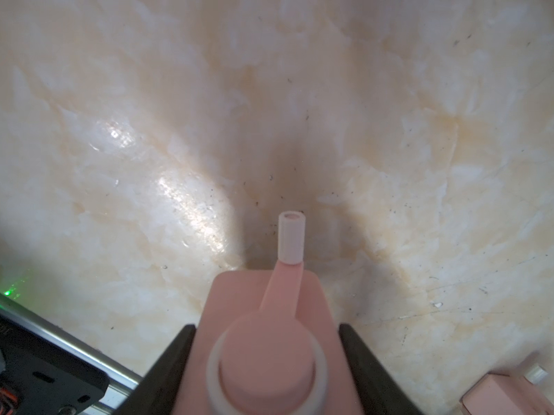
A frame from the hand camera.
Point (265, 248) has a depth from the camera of 16.4 centimeters.
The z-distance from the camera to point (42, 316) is 15.5 centimeters.
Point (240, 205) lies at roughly 14.7 centimeters from the camera.
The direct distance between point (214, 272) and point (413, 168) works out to 15.1 centimeters.
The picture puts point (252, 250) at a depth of 16.3 centimeters.
